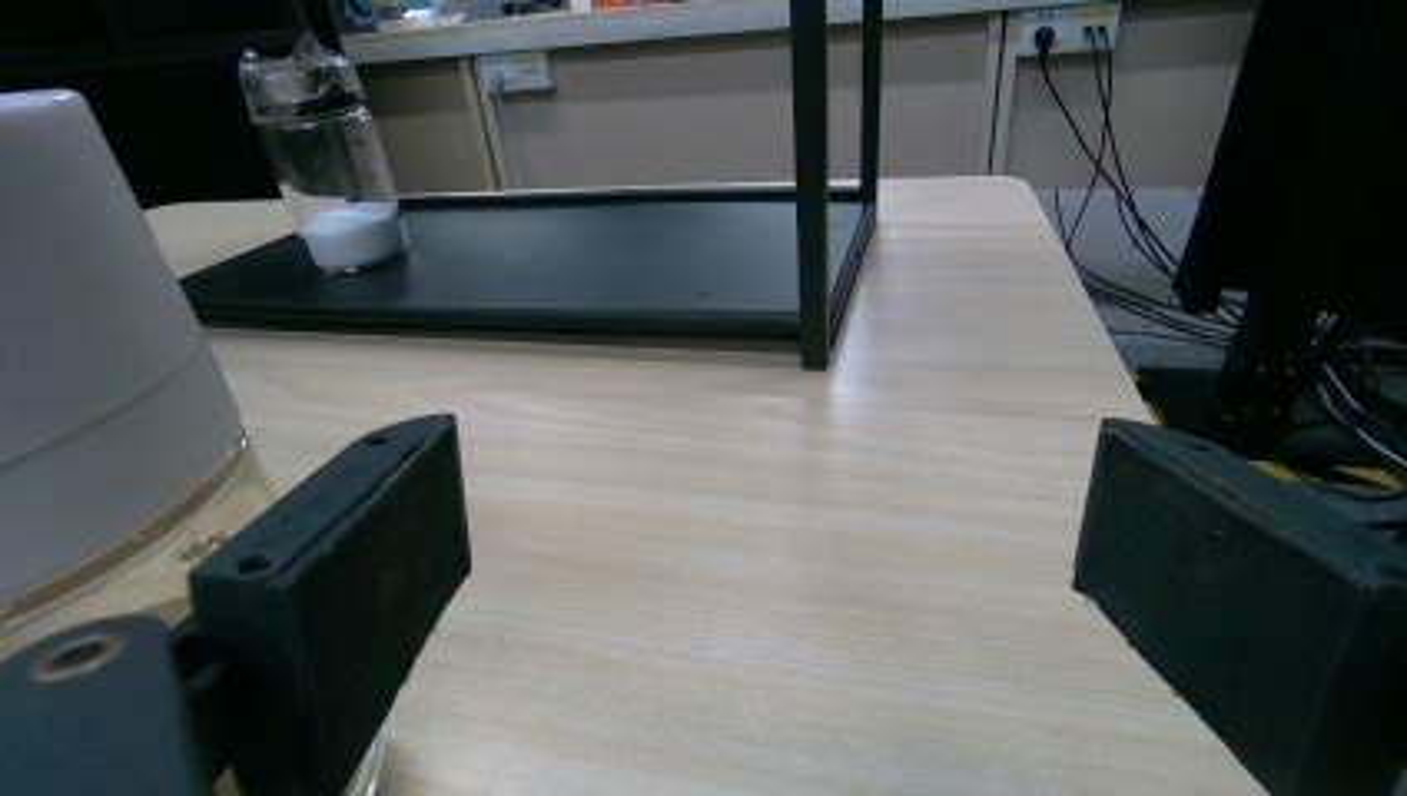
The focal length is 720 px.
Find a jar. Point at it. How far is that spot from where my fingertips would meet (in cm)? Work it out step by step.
Where the fingertips would meet: pixel (759, 440), depth: about 11.2 cm
Jar: pixel (333, 157), depth: about 38.8 cm
Forward = object depth - fingertip depth = 38.8 - 11.2 = 27.6 cm
Right of the fingertips: about -20.8 cm
Down from the fingertips: about -13.7 cm
Straight-line distance = sqrt(forward^2 + right^2 + down^2) = sqrt(27.6^2 + (-20.8)^2 + (-13.7)^2) = 37.2 cm
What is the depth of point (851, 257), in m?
0.354
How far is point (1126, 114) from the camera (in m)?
1.452
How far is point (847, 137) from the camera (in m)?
1.620
